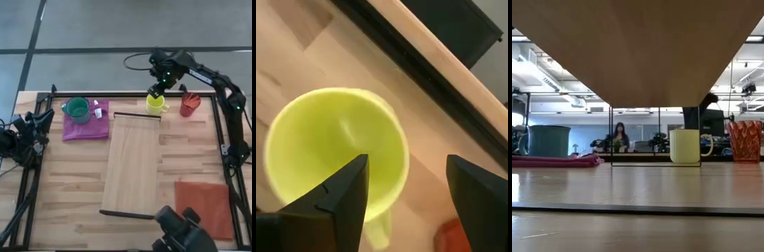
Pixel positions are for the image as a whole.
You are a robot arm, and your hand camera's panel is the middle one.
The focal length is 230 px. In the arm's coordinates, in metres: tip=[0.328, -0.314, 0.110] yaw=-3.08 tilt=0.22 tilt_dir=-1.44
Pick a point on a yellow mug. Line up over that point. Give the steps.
Yellow mug: pixel (336, 151)
Where the gripper would land: (406, 129)
Gap right in the image ≈ -0.062 m
Gap up in the image ≈ -0.015 m
Image right, in the arm's axes = (cos(yaw), sin(yaw)) = (cos(-3.08), sin(-3.08)) = (-0.998, -0.062)
Image up, in the arm's axes = (-sin(yaw), cos(yaw)) = (0.062, -0.998)
Move = gap right × image right + gap up × image up = -0.062 × (-0.998, -0.062) + (-0.015) × (0.062, -0.998) = (0.061, 0.019) m
New position = tip + move = (0.328, -0.314) + (0.061, 0.019) = (0.389, -0.295) m
Length of the move = √(0.061² + 0.019²) = 0.064 m
Lined up before the move (within 0.02 m)? 0.064 ≥ 0.02, so no
